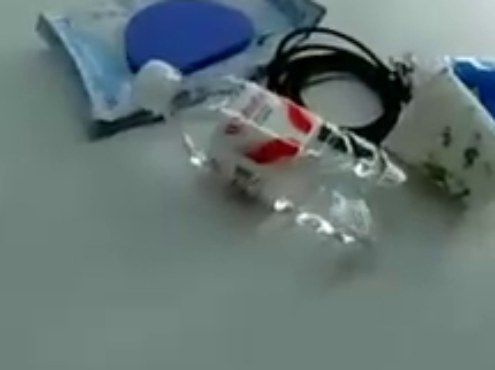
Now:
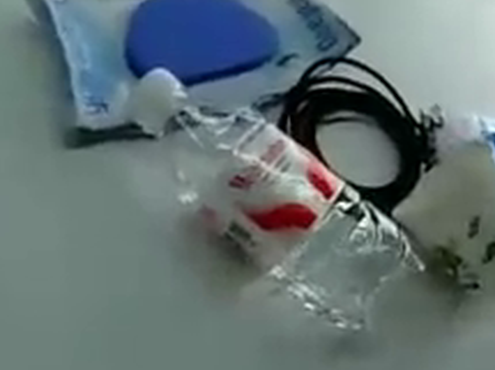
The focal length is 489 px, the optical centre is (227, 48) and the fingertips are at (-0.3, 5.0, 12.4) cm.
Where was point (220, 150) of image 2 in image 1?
[212, 111]
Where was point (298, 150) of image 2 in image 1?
[278, 99]
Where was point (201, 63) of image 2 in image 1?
[191, 54]
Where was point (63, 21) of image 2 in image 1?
[71, 41]
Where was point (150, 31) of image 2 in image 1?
[142, 38]
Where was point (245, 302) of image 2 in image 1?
[259, 238]
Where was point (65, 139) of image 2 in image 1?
[88, 133]
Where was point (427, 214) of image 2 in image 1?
[407, 138]
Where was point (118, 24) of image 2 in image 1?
[116, 37]
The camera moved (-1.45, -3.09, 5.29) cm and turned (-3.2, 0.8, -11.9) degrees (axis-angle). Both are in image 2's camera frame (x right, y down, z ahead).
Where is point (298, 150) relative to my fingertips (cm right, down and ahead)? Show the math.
In image 1: (278, 99)
Lens distortion: small
Corrected for the turn = (278, 99) rotated by (3.2, -0.8, 11.9) degrees = (262, 80)
Shift in y = 80 - 150 = -70 px
Pixels from centre = 80 - 48 = 32 px
Depth = (focal length * move down - pixels from centre * move ahead) / shift = (489 * (-3.09) - 32 * 5.29) / (-70) = (-1511.01 - 169.28) / (-70) = -1680.29 / (-70) = 24.0 cm
Right of the camera = (x - centre x) * depth / focal length = (298 - 227) * 24.0 / 489 = 3.5 cm
Down from the camera = (y - centre y) * depth / focal length = (150 - 48) * 24.0 / 489 = 5.0 cm
Offset = (right, down, depth) - fingertips = (3.5, 5.0, 24.0) - (-0.3, 5.0, 12.4) = (3.8, 0.0, 11.6) cm
Between the fingers? no
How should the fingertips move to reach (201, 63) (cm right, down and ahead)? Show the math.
In image 1: (191, 54)
Lens distortion: small
Corrected for the turn = (191, 54) rotated by (3.2, -0.8, 11.9) degrees = (186, 19)
Shift in y = 19 - 63 = -44 px
Pixels from centre = 19 - 48 = -29 px
Depth = (focal length * move down - pixels from centre * move ahead) / shift = (489 * (-3.09) - (-29) * 5.29) / (-44) = (-1511.01 - (-153.41)) / (-44) = -1357.6 / (-44) = 30.9 cm
Right of the camera = (x - centre x) * depth / focal length = (201 - 227) * 30.9 / 489 = -1.6 cm
Down from the camera = (y - centre y) * depth / focal length = (63 - 48) * 30.9 / 489 = 0.9 cm
Offset = (right, down, depth) - fingertips = (-1.6, 0.9, 30.9) - (-0.3, 5.0, 12.4) = (-1.3, -4.1, 18.5) cm
Between the fingers? no
